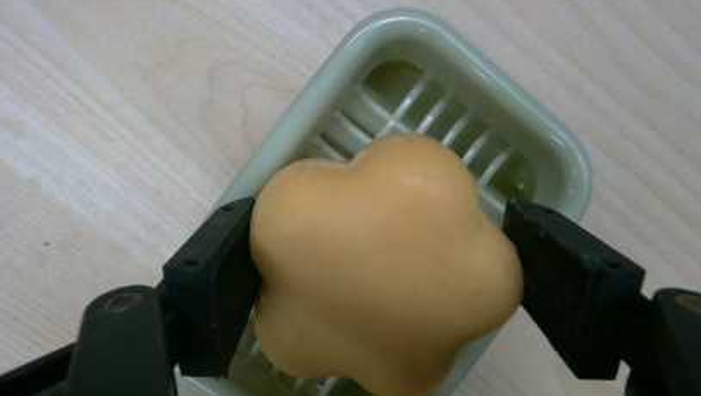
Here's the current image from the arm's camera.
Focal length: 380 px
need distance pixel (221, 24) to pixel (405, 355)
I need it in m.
0.118 metres

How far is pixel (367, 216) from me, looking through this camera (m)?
0.072 metres

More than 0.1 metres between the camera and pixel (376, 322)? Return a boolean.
false

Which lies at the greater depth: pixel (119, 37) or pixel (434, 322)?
pixel (119, 37)

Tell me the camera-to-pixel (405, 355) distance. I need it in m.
0.075 metres

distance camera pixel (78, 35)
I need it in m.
0.123 metres

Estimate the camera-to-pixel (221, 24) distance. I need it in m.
0.127 metres

